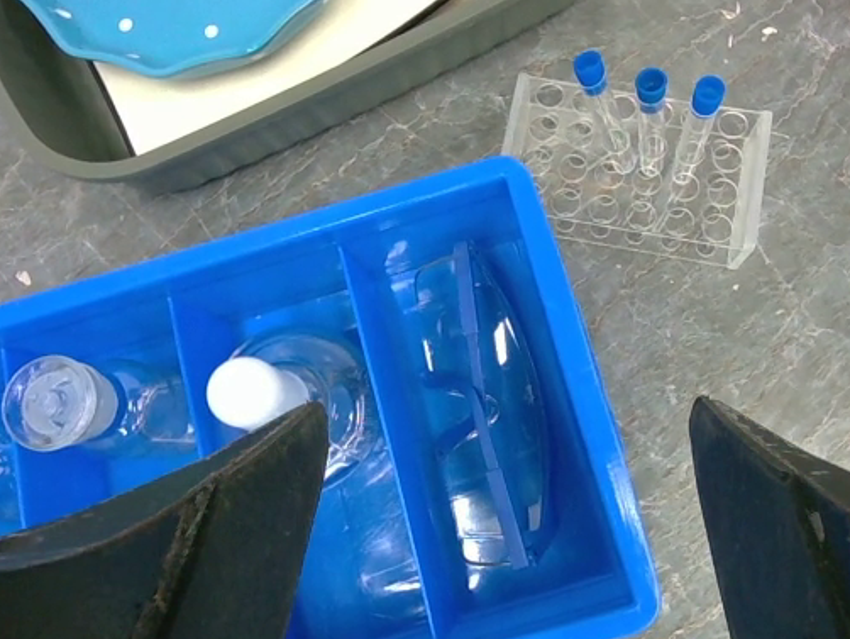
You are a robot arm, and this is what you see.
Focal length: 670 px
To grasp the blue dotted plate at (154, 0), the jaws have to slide left.
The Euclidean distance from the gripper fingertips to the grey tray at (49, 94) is 36.5 centimeters.
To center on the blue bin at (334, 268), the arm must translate left.
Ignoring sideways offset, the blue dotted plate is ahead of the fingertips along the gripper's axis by 28.0 centimeters.
